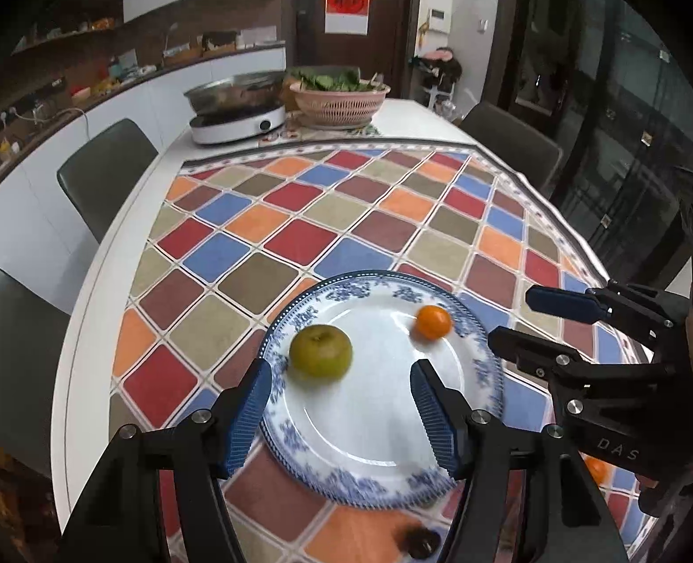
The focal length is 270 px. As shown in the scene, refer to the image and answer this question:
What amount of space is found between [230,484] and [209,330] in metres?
0.147

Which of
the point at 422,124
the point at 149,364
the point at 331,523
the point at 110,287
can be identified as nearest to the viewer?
the point at 331,523

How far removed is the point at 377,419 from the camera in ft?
0.641

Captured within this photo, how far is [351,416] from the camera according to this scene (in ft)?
0.644

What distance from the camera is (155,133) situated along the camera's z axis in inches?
46.80

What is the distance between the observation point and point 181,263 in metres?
0.296

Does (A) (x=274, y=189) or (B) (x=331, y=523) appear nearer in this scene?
(B) (x=331, y=523)

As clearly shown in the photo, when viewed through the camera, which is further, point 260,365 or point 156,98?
point 156,98

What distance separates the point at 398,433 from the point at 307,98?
2.076 ft

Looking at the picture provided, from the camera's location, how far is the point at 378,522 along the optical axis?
0.142 m

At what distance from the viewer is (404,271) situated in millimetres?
300

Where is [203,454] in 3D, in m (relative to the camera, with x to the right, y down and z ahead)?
(-0.042, 0.050, 0.060)

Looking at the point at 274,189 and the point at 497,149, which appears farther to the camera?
the point at 497,149

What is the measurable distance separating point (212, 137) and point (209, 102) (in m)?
0.089

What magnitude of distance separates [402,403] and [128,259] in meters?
0.394

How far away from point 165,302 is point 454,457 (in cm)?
30.6

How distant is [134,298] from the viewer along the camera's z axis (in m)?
0.258

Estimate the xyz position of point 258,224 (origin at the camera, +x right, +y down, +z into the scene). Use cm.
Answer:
(-11.5, -7.6, 34.4)

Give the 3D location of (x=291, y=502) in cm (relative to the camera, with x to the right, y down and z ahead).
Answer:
(-4.0, 16.3, 15.0)

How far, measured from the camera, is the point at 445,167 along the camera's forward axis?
48.9 centimetres

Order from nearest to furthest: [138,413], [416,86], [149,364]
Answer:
[138,413], [149,364], [416,86]

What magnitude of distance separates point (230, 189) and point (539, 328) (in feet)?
1.603

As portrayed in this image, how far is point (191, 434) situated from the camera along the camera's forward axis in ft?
0.220
